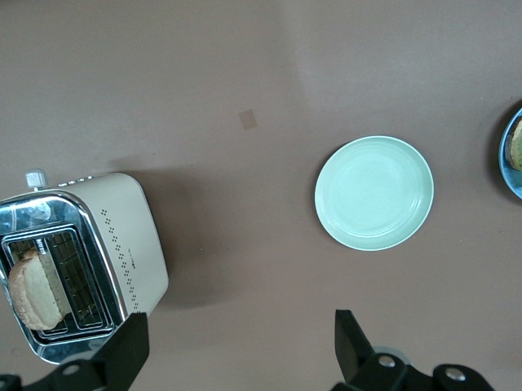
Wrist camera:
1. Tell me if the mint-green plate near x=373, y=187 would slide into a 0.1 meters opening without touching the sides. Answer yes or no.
no
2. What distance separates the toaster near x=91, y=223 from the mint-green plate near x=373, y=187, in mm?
439 millimeters
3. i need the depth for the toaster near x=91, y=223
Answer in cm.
40.0 centimeters
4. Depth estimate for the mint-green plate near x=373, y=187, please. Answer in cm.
54.8 centimeters
